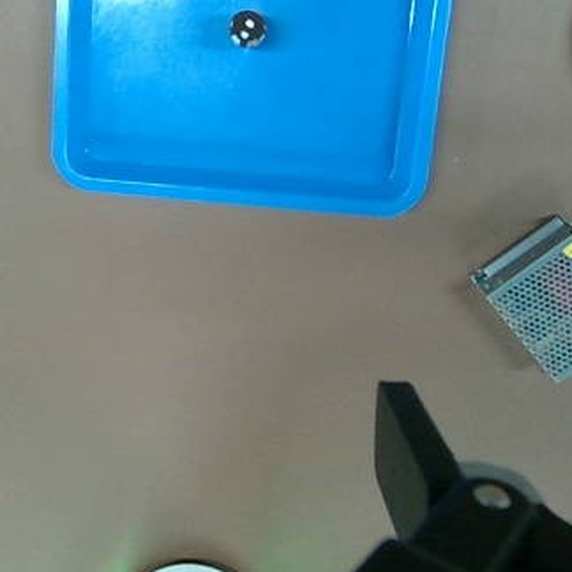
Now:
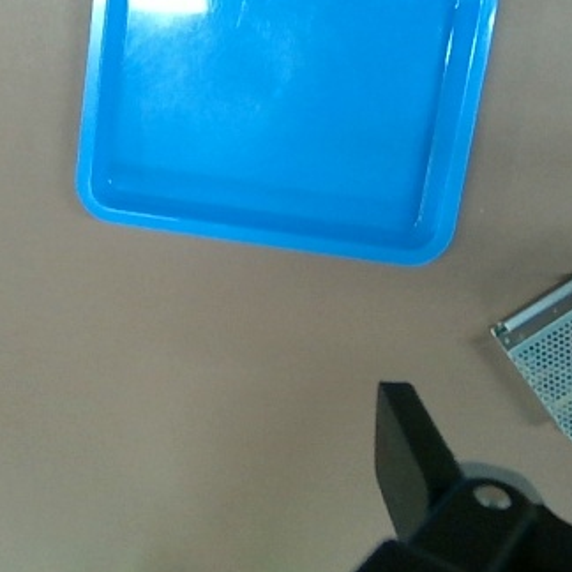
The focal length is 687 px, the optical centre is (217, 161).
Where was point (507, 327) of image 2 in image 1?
[487, 273]
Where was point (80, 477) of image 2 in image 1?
[77, 444]
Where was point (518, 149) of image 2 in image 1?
[488, 96]
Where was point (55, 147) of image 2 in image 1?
[31, 120]
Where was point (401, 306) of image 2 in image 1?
[381, 258]
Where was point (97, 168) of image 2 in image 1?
[73, 138]
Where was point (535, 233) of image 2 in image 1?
[510, 179]
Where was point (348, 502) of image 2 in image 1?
[341, 453]
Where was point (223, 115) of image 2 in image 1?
[194, 79]
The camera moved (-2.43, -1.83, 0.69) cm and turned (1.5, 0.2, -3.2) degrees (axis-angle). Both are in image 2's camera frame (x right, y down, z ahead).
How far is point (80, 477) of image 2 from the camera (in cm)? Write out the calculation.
In image 1: (77, 444)
Lens distortion: small
Without the rotation = (77, 444) rotated by (-1.5, -0.2, 3.2) degrees = (57, 457)
Shift in x = 57 - 80 = -23 px
Pixels from centre = 57 - 217 = -160 px
Depth = (focal length * move right - pixels from centre * move ahead) / shift = (687 * (-2.43) - (-160) * 0.69) / (-23) = (-1669.41 - (-110.4)) / (-23) = -1559.01 / (-23) = 67.8 cm
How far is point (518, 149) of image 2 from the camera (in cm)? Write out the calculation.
In image 1: (488, 96)
Lens distortion: small
Without the rotation = (488, 96) rotated by (-1.5, -0.2, 3.2) degrees = (487, 129)
Shift in x = 487 - 518 = -31 px
Pixels from centre = 487 - 217 = 270 px
Depth = (focal length * move right - pixels from centre * move ahead) / shift = (687 * (-2.43) - 270 * 0.69) / (-31) = (-1669.41 - 186.3) / (-31) = -1855.71 / (-31) = 59.9 cm
